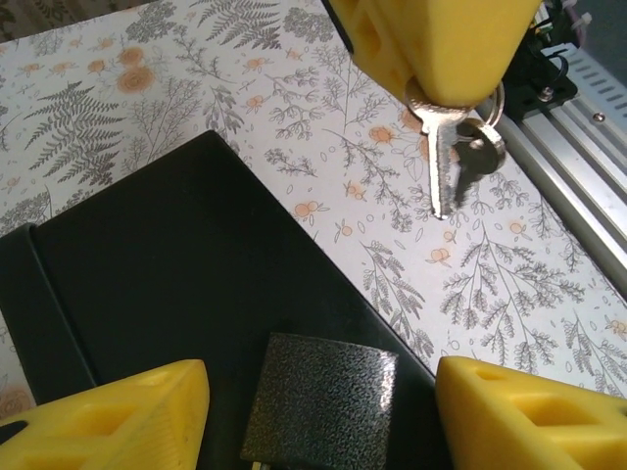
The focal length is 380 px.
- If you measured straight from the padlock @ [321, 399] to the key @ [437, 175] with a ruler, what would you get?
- 5.7 centimetres
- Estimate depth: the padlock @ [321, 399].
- 8.8 centimetres
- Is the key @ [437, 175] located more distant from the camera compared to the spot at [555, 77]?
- No
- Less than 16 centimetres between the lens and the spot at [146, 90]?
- No
